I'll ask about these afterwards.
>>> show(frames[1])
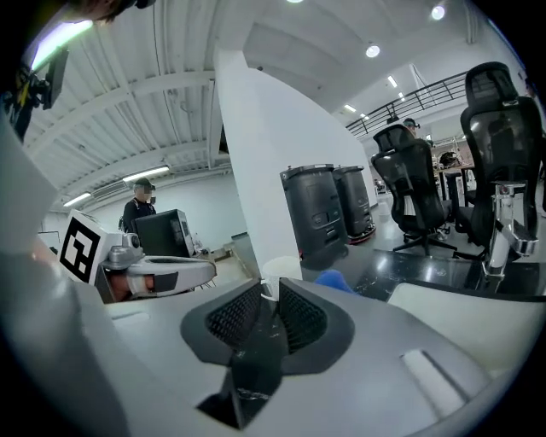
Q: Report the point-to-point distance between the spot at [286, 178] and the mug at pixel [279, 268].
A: Approx. 38.1 inches
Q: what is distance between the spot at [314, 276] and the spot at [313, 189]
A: Approx. 35.2 inches
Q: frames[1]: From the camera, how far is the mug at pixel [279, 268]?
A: Approx. 10.0 inches
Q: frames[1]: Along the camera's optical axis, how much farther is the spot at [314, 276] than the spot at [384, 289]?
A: Approx. 4.9 inches
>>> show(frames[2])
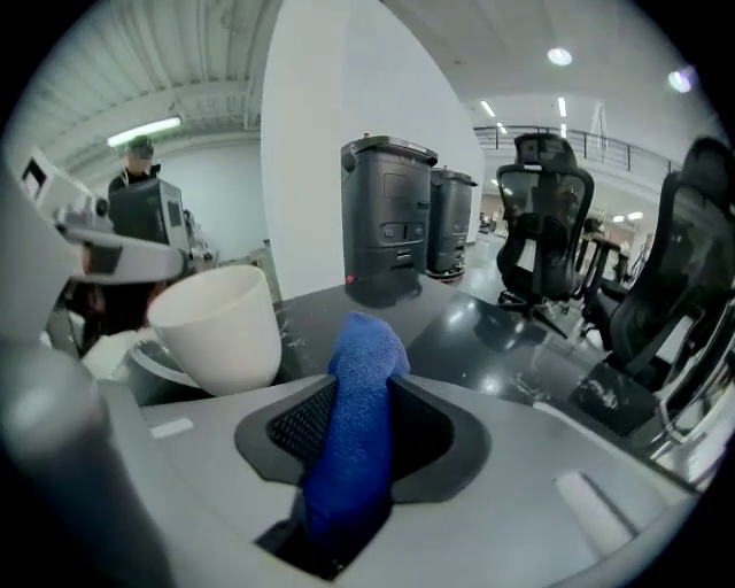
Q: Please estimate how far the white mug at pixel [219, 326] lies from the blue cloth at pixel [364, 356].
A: Approx. 3.2 inches
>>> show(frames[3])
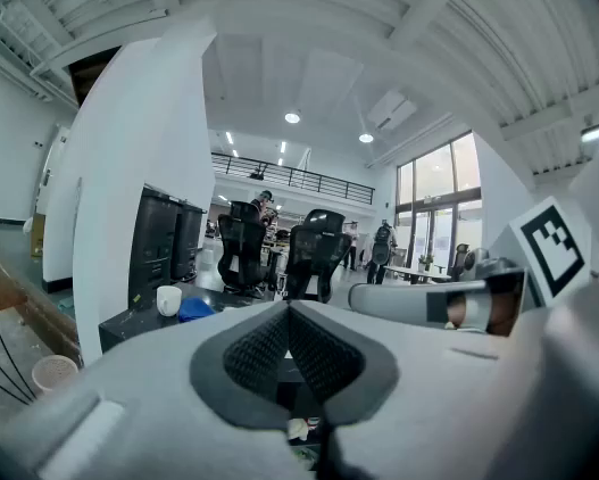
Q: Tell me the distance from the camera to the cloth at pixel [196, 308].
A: Approx. 20.6 inches
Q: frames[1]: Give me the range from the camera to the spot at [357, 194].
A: Approx. 58.5 inches
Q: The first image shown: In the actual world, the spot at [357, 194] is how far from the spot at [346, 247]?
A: Approx. 55.8 inches
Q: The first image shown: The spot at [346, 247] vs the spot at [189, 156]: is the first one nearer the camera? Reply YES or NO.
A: YES
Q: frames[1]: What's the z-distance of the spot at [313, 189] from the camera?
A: Approx. 42.3 inches
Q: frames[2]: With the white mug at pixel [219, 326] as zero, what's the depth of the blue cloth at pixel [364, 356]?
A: Approx. 1.2 inches
